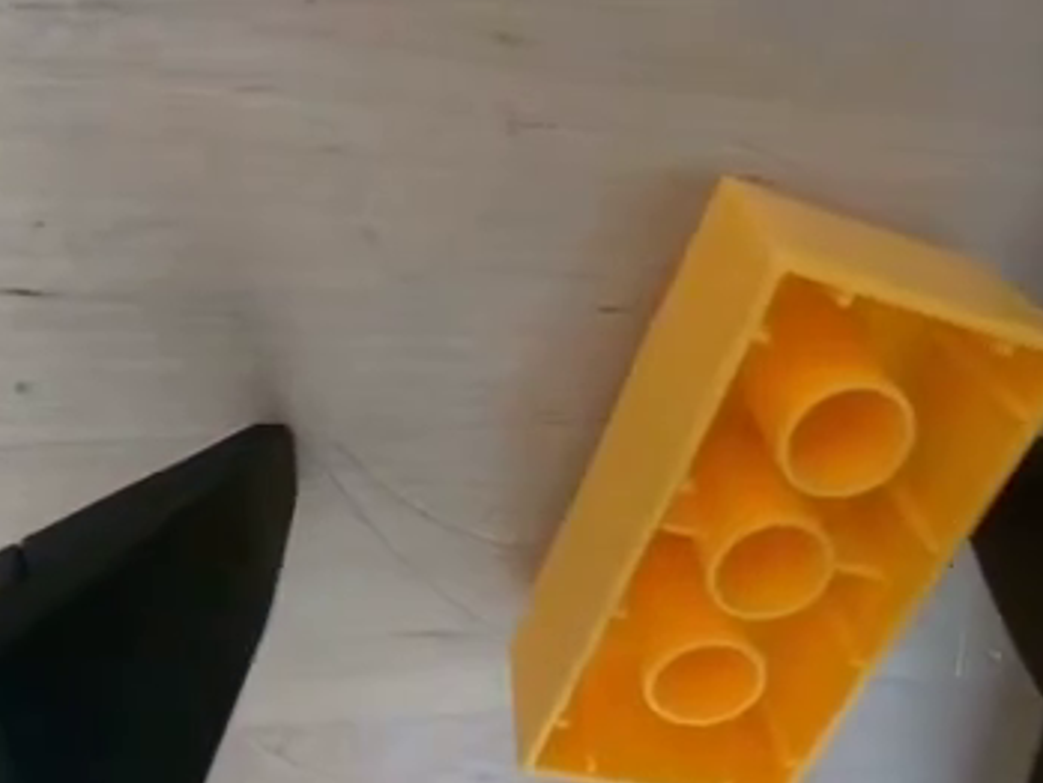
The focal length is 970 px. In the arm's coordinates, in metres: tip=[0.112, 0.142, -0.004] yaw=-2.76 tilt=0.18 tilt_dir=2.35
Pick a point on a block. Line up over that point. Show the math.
Block: at (853, 378)
Going straight down, the gripper lands at: (620, 464)
Error right in the image ~ 0.015 m
Error up in the image ~ 0.024 m
Image right, in the arm's axes = (cos(yaw), sin(yaw)) = (cos(-2.76), sin(-2.76)) = (-0.928, -0.372)
Image up, in the arm's axes = (-sin(yaw), cos(yaw)) = (0.372, -0.928)
Move = error right * image right + error up * image up = 0.015 * (-0.928, -0.372) + 0.024 * (0.372, -0.928) = (-0.005, -0.028) m
Goal = tip + move = (0.112, 0.142) + (-0.005, -0.028) = (0.107, 0.114) m
Distance to move = sqrt((-0.005)**2 + (-0.028)**2) = 0.028 m
Lined up to begin with (within 0.02 m)? 0.028 >= 0.02, so no
